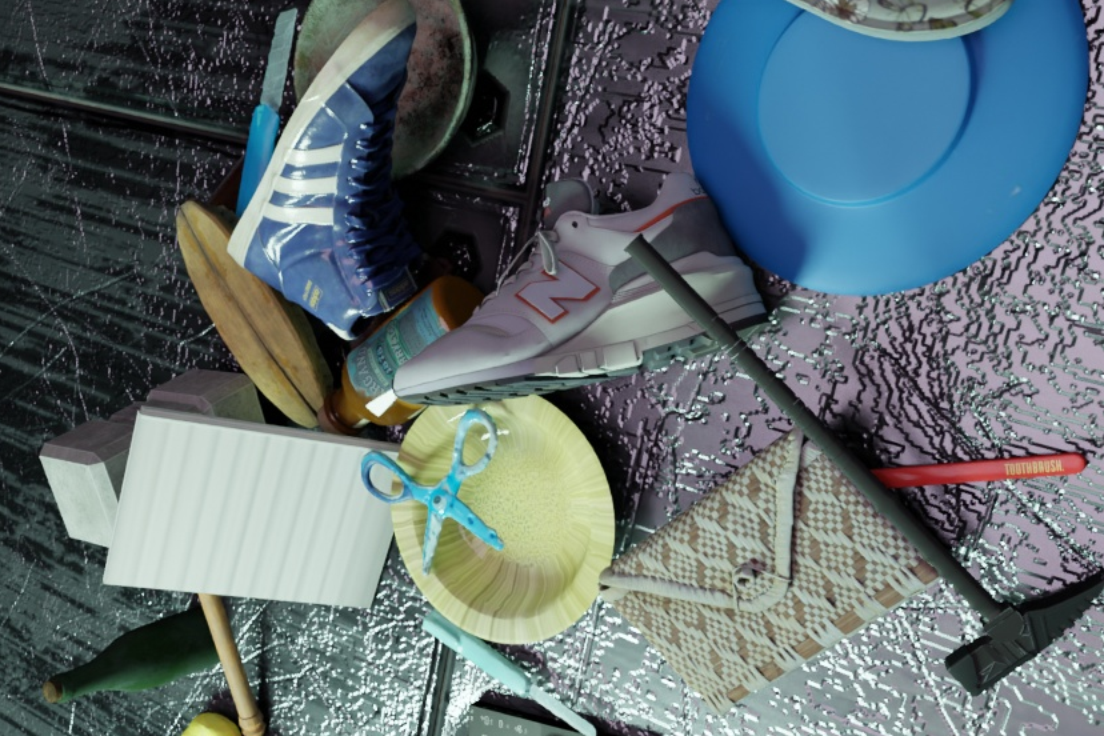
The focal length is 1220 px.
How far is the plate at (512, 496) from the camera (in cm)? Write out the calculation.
Edge pixels: (512, 397), (512, 645)
True span across the line of sight ≈ 17.7 cm
Apparent span = 645 - 397 = 248 px
Depth = focal length * true span / apparent span = 1220 * 17.7 / 248 = 87.1 cm
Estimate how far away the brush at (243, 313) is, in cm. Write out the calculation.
Edge pixels: (178, 210), (320, 423)
True span across the line of sight ≈ 19.7 cm
Apparent span = sqrt((320 - 178)^2 + (423 - 210)^2) = 256 px
Depth = focal length * true span / apparent span = 1220 * 19.7 / 256 = 93.9 cm
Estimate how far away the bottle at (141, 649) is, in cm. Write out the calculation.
Edge pixels: (44, 697), (211, 635)
True span across the line of sight ≈ 15.0 cm
Apparent span = sqrt((211 - 44)^2 + (697 - 635)^2) = 178 px
Depth = focal length * true span / apparent span = 1220 * 15.0 / 178 = 102.8 cm
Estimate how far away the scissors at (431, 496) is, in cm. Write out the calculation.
Edge pixels: (365, 487), (498, 430)
True span across the line of sight ≈ 10.4 cm
Apparent span = sqrt((498 - 365)^2 + (487 - 430)^2) = 145 px
Depth = focal length * true span / apparent span = 1220 * 10.4 / 145 = 87.5 cm
